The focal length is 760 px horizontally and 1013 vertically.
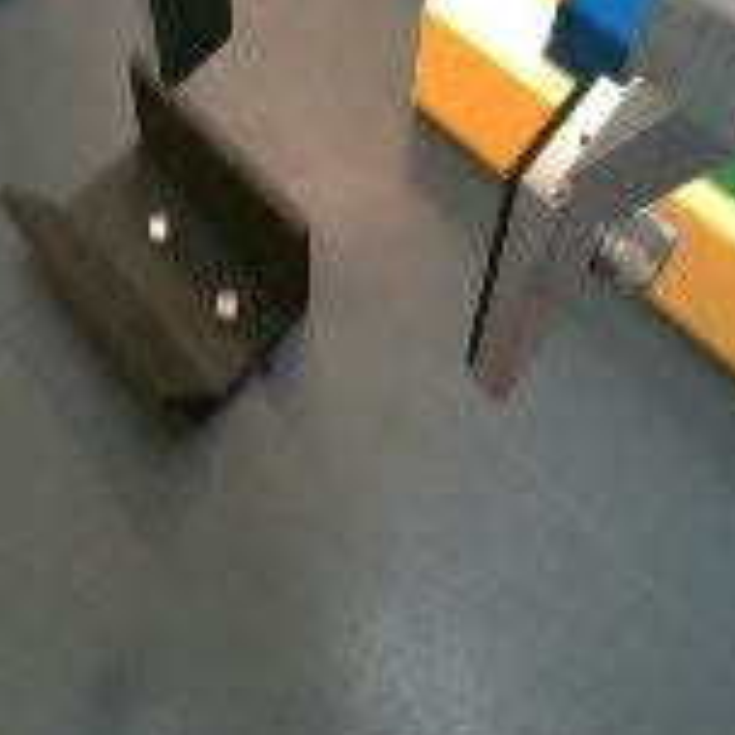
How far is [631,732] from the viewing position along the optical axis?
29.8 cm

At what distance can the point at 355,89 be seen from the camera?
0.427 m

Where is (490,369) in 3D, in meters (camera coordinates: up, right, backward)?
(0.000, 0.024, -0.155)

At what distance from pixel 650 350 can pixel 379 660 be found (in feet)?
0.567

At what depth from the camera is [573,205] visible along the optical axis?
12.0cm

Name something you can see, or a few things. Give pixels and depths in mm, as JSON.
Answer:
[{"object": "fixture", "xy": [171, 268], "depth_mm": 359}]

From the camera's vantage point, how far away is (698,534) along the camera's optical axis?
1.096ft

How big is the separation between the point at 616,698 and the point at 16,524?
248 millimetres

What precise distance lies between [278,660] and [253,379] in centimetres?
9.7

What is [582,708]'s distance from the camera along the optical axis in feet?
0.985

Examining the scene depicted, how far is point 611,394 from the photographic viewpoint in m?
0.359

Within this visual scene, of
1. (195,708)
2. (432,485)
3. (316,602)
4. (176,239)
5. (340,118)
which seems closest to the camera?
(195,708)

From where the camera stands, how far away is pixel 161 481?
321 mm

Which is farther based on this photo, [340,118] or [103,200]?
[340,118]

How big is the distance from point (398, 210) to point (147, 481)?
0.542ft

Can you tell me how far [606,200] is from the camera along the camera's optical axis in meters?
0.116

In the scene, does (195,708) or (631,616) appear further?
(631,616)

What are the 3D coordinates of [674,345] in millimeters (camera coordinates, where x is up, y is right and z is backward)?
(8, 144, -372)
